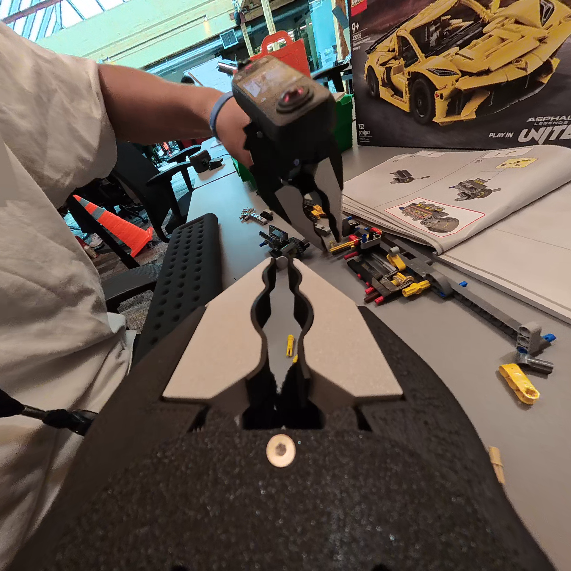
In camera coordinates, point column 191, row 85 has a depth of 29.2 cm.
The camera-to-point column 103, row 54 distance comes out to 449.9 cm.
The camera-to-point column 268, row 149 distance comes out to 22.7 cm.
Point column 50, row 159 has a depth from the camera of 29.0 cm.
